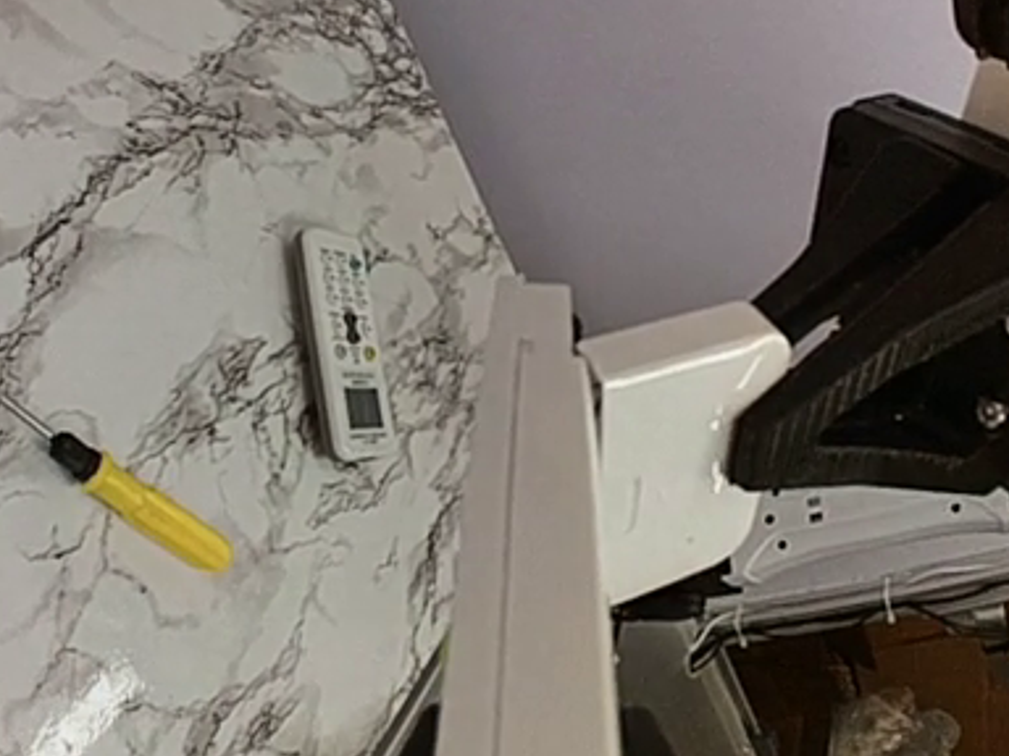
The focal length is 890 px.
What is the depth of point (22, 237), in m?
0.34
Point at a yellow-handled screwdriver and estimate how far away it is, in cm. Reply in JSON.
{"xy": [140, 505], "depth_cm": 34.0}
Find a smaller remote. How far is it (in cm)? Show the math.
Position in the image: (358, 426)
Opposite edges: (330, 231), (362, 458)
Apparent span = √((362 - 330)² + (458 - 231)²) = 229 px
Real span ≈ 12.8 cm
Distance = focal length · real span / apparent span = 890 · 12.8 / 229 = 49.7 cm
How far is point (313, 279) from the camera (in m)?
0.47
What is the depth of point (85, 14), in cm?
39.8
